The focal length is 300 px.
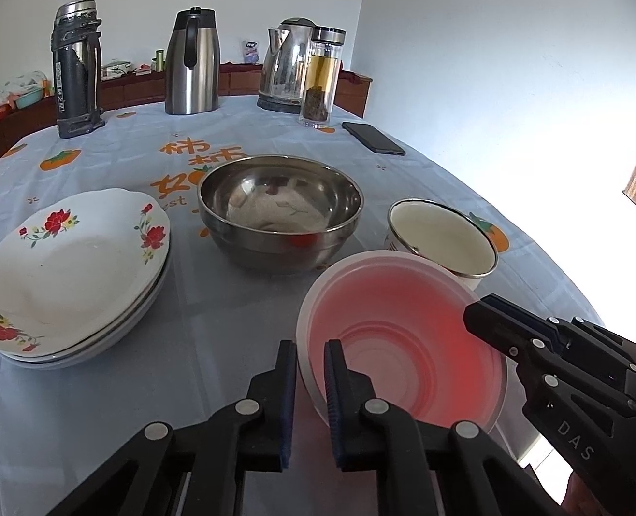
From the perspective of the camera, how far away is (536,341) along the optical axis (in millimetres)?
107

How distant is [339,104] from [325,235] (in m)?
2.555

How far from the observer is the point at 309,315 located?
0.128 m

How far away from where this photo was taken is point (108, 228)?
208 mm

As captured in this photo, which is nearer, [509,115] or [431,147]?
[509,115]

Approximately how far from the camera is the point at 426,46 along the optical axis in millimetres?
1598

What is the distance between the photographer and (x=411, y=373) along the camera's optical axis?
169 millimetres

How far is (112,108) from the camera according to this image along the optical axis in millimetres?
1606

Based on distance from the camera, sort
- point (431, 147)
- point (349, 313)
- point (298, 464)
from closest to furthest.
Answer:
1. point (298, 464)
2. point (349, 313)
3. point (431, 147)

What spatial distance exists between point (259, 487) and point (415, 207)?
0.841ft

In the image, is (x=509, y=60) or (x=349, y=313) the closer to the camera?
(x=349, y=313)

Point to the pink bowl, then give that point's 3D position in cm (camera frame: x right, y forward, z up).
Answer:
(405, 350), at (5.6, 17.6, -5.8)

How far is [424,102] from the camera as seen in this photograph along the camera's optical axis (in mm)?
1796

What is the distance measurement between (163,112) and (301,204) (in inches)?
22.04

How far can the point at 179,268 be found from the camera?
21.9 cm

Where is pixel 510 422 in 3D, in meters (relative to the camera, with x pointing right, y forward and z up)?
(0.139, 0.154, -0.114)

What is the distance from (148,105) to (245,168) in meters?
0.646

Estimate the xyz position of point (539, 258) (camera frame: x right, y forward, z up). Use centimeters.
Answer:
(31.6, 33.8, 0.4)
